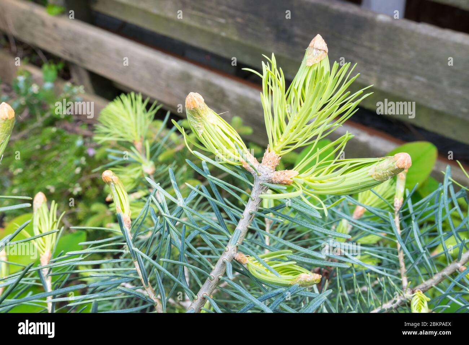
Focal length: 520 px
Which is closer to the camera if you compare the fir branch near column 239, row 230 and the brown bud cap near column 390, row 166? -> the brown bud cap
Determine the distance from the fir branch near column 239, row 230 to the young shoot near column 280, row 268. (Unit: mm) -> approximately 25 mm
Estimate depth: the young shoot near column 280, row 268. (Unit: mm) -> approximately 209 mm
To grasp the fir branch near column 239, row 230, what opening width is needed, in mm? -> approximately 4 mm
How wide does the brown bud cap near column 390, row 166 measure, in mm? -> approximately 7 mm
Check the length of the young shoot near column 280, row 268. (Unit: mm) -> approximately 35 mm
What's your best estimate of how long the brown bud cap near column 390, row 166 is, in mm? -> approximately 14 mm
